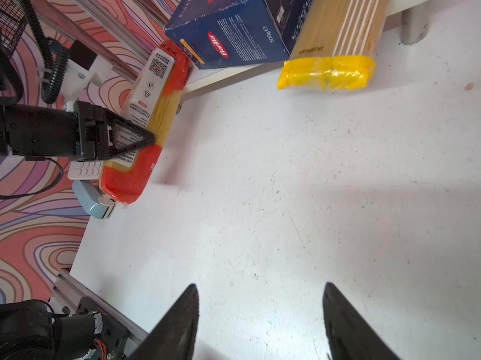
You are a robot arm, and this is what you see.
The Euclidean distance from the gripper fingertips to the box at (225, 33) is 271 mm.
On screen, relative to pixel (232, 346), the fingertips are higher.
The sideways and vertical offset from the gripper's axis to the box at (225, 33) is 35 mm to the left and 126 mm up.
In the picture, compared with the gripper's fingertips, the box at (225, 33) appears higher.
